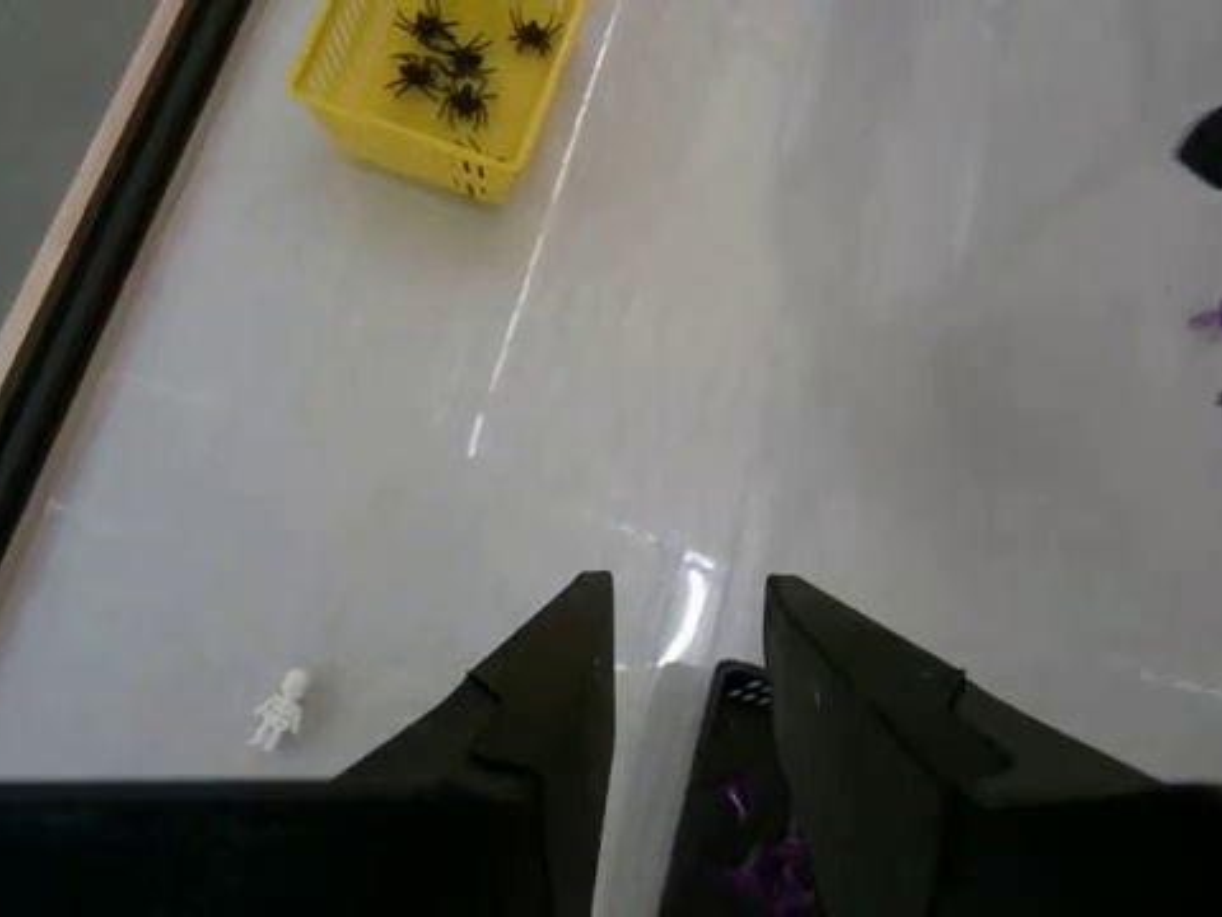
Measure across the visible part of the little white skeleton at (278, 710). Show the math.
Real span ≈ 3.6 cm
Endpoints: (269, 752), (288, 668)
Span in pixels = √((288 − 269)² + (752 − 668)²) = 86 px
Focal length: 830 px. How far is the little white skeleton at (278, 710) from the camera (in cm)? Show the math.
Distance = focal length × real span / span in pixels = 830 × 3.6 / 86 = 34.7 cm
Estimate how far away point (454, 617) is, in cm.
38.0
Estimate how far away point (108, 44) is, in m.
1.316
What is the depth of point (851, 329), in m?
0.444
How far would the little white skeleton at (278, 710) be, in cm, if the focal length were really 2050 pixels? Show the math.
Distance = focal length × real span / span in pixels = 2050 × 3.6 / 86 = 85.8 cm
